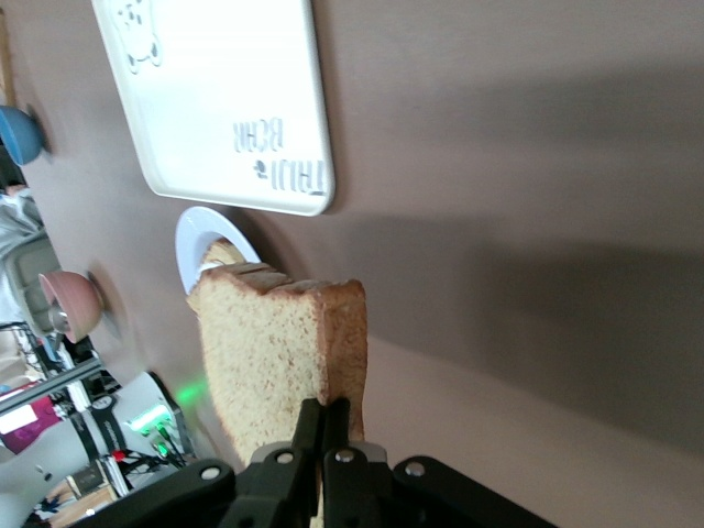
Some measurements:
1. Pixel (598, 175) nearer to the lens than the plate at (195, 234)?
yes
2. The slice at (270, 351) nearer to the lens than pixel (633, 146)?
yes
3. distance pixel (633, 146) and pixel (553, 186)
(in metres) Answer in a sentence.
distance from pixel (633, 146) to pixel (553, 186) is roughly 0.042 metres
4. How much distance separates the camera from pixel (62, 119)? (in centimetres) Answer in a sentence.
Pixel (62, 119) is at a depth of 82.9 centimetres.
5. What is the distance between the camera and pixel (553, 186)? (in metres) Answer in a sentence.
Pixel (553, 186) has a depth from the camera of 0.238 metres.
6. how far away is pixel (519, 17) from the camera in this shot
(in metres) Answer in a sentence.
In camera coordinates, pixel (519, 17) has a depth of 0.220 metres.
